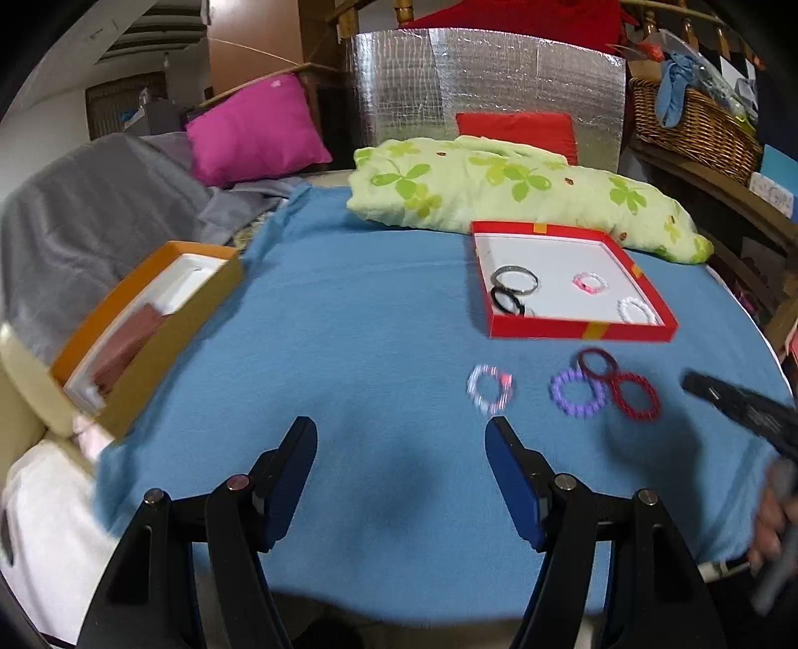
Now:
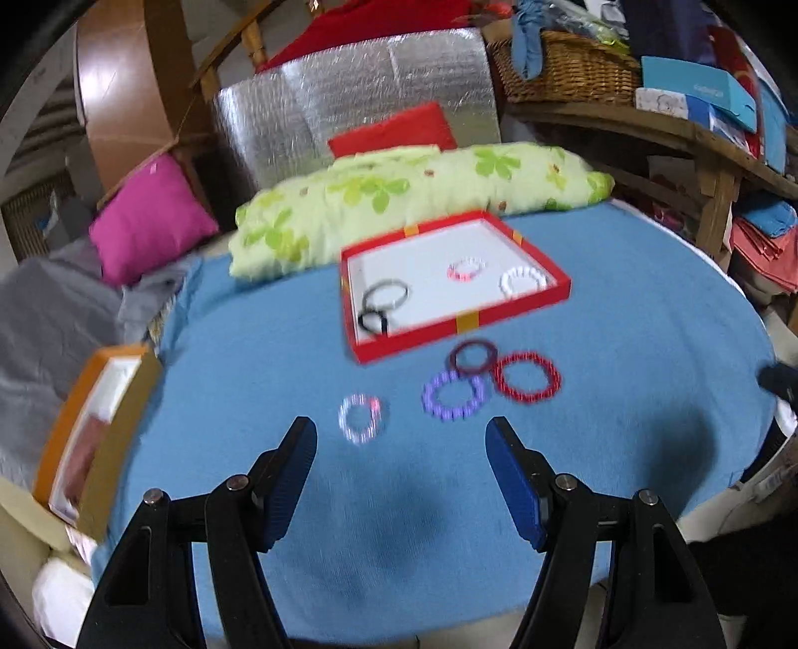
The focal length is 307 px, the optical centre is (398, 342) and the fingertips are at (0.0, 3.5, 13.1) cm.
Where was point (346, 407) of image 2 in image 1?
[477, 374]
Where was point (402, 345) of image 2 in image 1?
[533, 331]
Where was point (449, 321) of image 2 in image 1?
[579, 324]
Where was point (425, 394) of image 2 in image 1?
[553, 384]
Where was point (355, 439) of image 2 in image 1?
[484, 407]
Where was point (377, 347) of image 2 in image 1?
[510, 326]
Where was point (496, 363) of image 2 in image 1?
[615, 376]
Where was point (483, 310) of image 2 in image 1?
[606, 325]
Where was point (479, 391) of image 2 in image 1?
[599, 396]
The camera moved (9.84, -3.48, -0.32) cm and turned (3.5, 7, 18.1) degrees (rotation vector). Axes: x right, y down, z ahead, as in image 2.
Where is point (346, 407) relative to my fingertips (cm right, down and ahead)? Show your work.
Same point in image 1: (477, 374)
Lens distortion: small
With the camera's turn undone = (477, 374) rotated by (-3.5, -7, -18.1) degrees = (448, 372)
Disparity in x = 448 − 346 = 102 px
Pixels from centre = 448 − 398 = 50 px
Depth = (focal length × move right − pixels from centre × move ahead) ÷ disparity = (307 × 9.84 − 50 × (-0.32)) ÷ 102 = (3020.88 − (-16)) ÷ 102 = 3036.88 ÷ 102 = 29.8 cm
Right of the camera ≈ -5.2 cm
Down from the camera ≈ 6.4 cm
Offset = (right, down, depth) − fingertips = (-5.2, 6.4, 29.8) − (0.0, 3.5, 13.1) = (-5.2, 2.9, 16.7) cm
Would the fingertips close on that exact spot? no
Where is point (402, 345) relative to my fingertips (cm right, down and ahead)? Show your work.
Same point in image 1: (533, 331)
Lens distortion: too large to triangulate
Depth by eye ≈ 32.8 cm
Right of the camera = (x − centre x) × depth ÷ focal length = (402 − 398) × 32.8 ÷ 307 = 0.4 cm
Down from the camera = (y − centre y) × depth ÷ focal length = (345 − 342) × 32.8 ÷ 307 = 0.3 cm
Offset = (right, down, depth) − fingertips = (0.4, 0.3, 32.8) − (0.0, 3.5, 13.1) = (0.4, -3.2, 19.7) cm
Would the fingertips close on that exact spot? no
